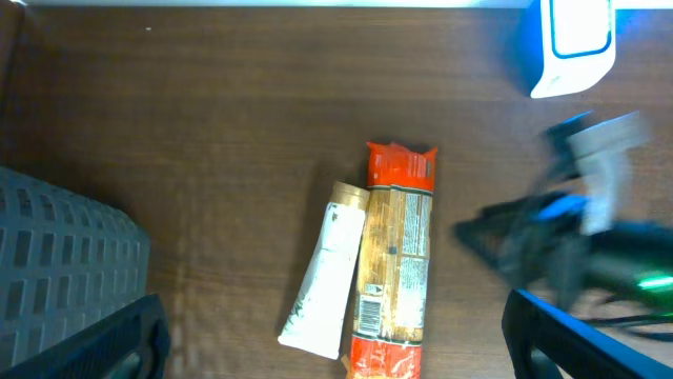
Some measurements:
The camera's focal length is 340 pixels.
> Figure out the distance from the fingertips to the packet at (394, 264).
32.6 cm.
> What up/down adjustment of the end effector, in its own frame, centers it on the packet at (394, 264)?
Down: 18.8 cm.
